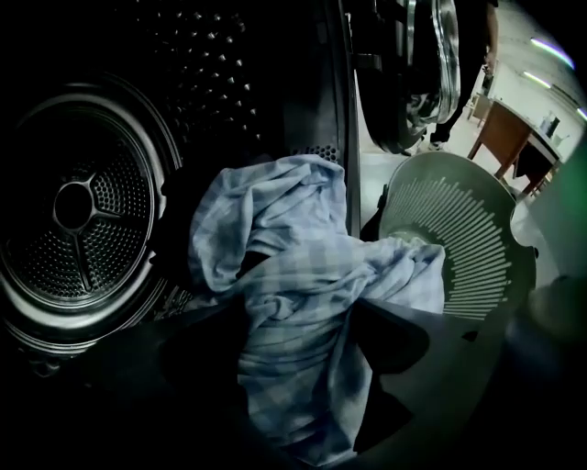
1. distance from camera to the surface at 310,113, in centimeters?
12.0 cm.
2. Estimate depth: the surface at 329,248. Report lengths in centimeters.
9.9 cm.
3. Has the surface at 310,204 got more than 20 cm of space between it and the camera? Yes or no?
No.
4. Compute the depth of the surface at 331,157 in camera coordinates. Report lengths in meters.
0.138 m.
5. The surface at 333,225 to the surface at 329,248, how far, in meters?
0.022 m.
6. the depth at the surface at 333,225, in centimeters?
11.1 cm.
